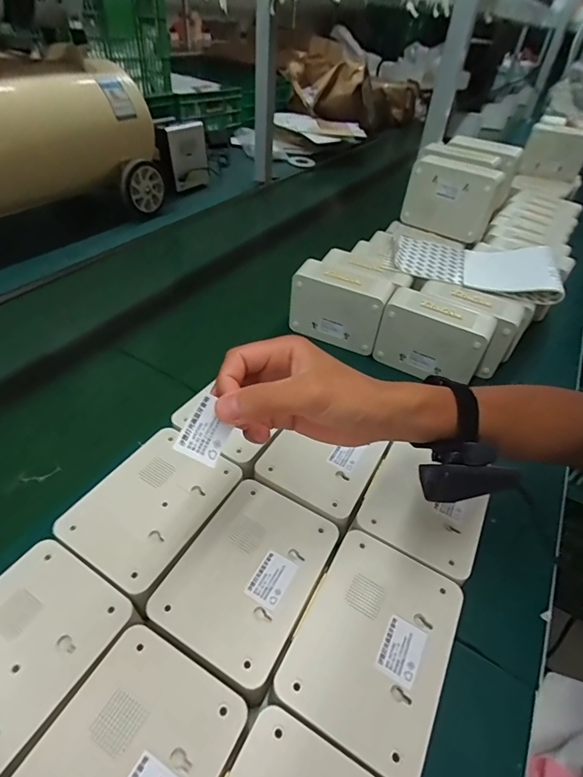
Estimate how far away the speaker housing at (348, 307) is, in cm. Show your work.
Endpoints: (291, 286), (381, 317)
True size ≈ 14.6 cm
Apparent size = √((381 − 291)² + (317 − 286)²) = 95 px
Focal length ≈ 410 px
Depth = focal length × true size ÷ apparent size = 410 × 14.6 ÷ 95 = 63.0 cm
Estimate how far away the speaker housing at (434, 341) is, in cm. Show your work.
Endpoints: (381, 319), (482, 357)
True size ≈ 15.4 cm
Apparent size = √((482 − 381)² + (357 − 319)²) = 108 px
Depth = focal length × true size ÷ apparent size = 410 × 15.4 ÷ 108 = 58.5 cm
